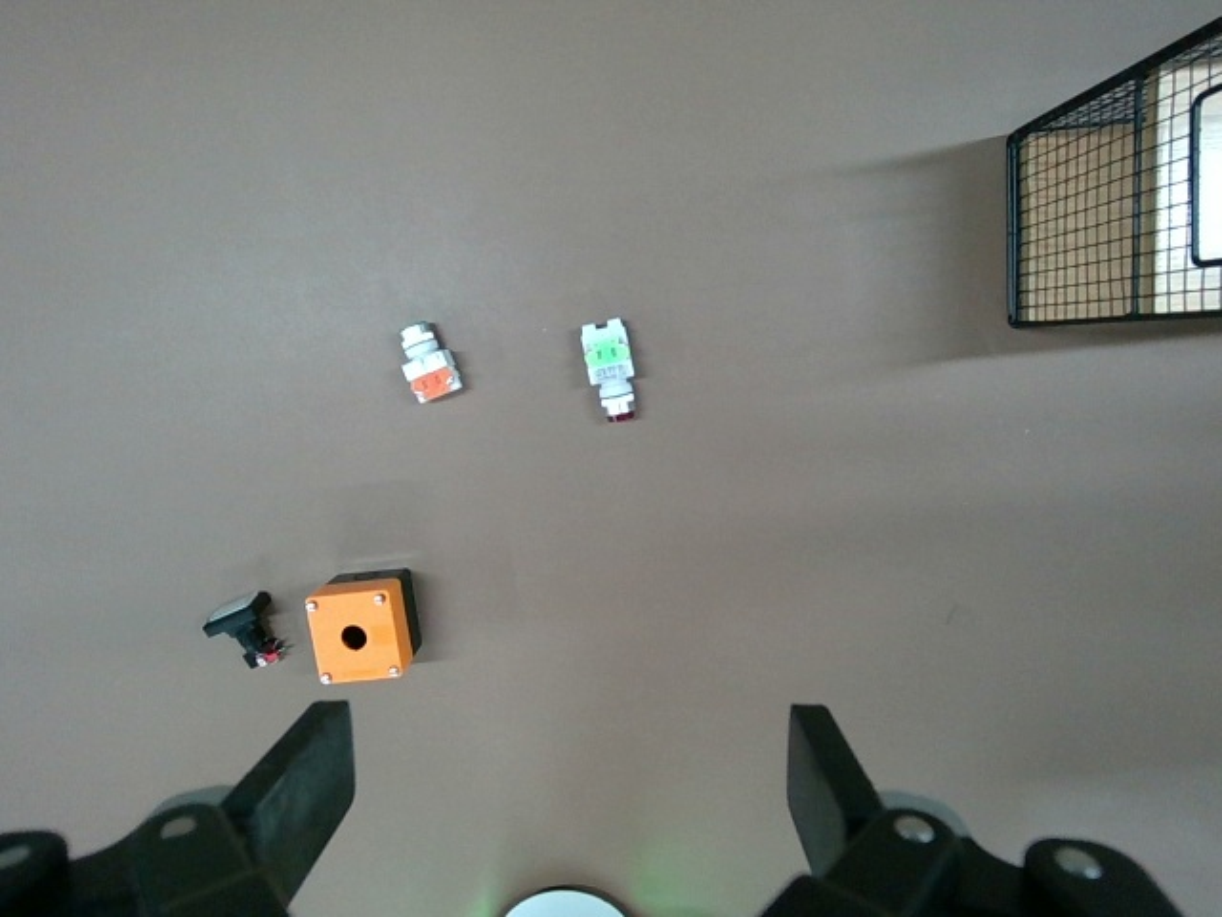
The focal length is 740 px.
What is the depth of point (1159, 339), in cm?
62.6
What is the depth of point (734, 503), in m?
0.65
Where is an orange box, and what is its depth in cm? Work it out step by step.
Location: (363, 616)
Edges: (311, 633), (417, 620)
Size in pixels = sqrt((417 - 311)^2 + (633 - 620)^2) = 107 px
Physical size ≈ 8.7 cm
Distance = focal length * physical size / size in pixels = 740 * 8.7 / 107 = 60.2 cm
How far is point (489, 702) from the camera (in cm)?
68.6
